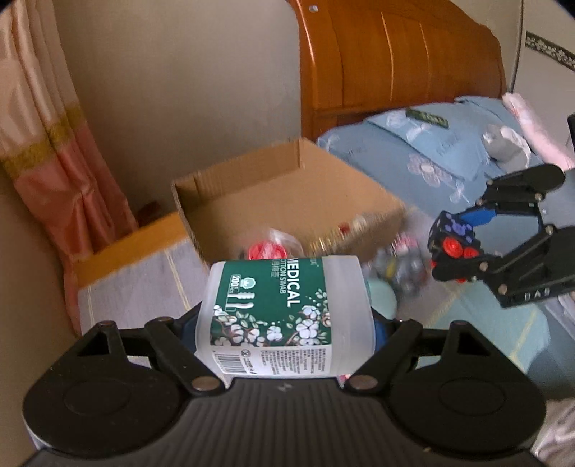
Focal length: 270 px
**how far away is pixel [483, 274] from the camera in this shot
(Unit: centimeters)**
15.2 centimeters

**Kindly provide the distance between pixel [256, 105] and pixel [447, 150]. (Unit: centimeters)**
67.6 centimeters

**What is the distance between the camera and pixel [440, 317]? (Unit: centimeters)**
28.8 centimeters

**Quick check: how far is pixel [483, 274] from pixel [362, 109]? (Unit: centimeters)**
87.2 centimeters

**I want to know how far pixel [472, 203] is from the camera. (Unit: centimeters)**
59.3 centimeters

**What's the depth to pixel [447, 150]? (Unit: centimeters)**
68.7 centimeters

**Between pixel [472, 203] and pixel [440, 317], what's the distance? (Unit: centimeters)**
48.0 centimeters

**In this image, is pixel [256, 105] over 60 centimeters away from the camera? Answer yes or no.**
yes

